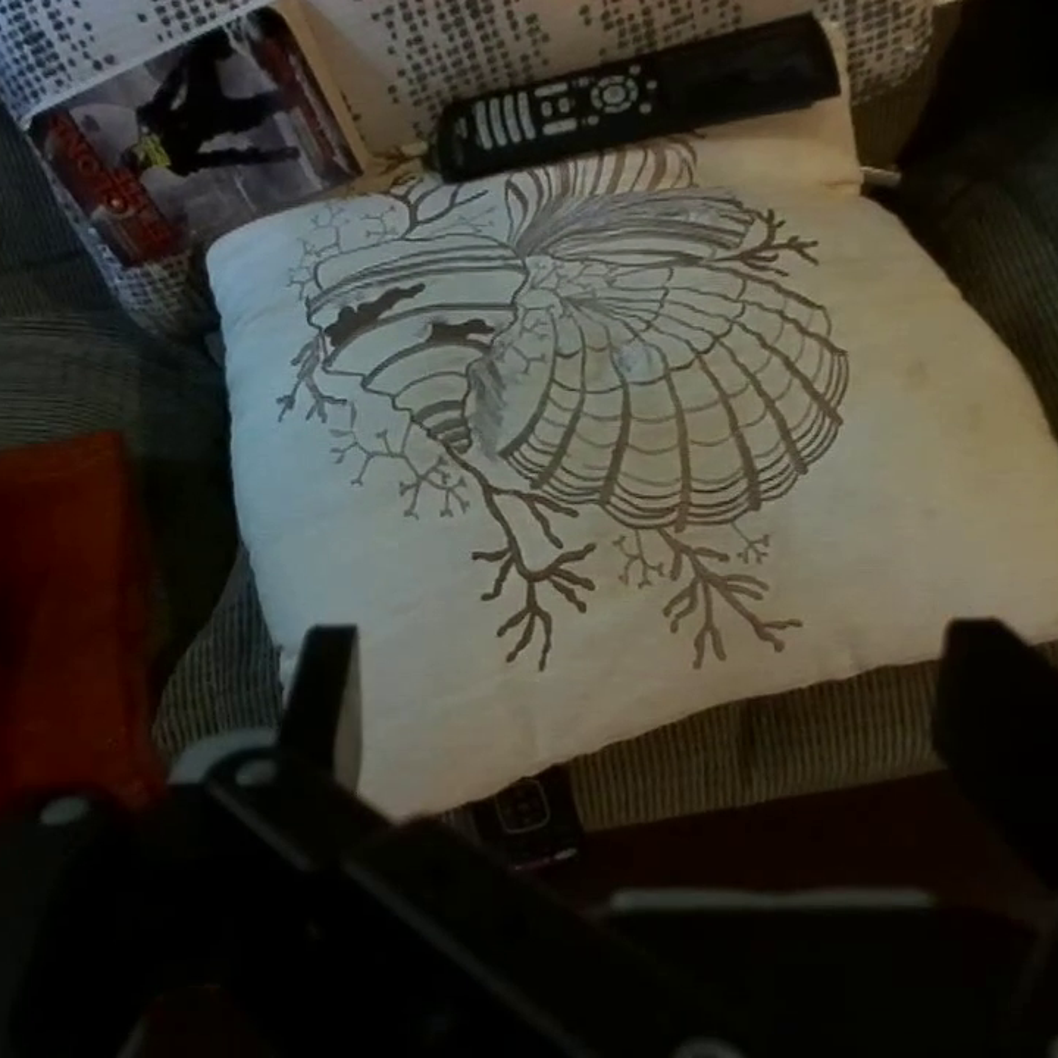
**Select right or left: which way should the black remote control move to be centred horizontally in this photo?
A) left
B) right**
A

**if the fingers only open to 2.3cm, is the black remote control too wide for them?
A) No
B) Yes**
B

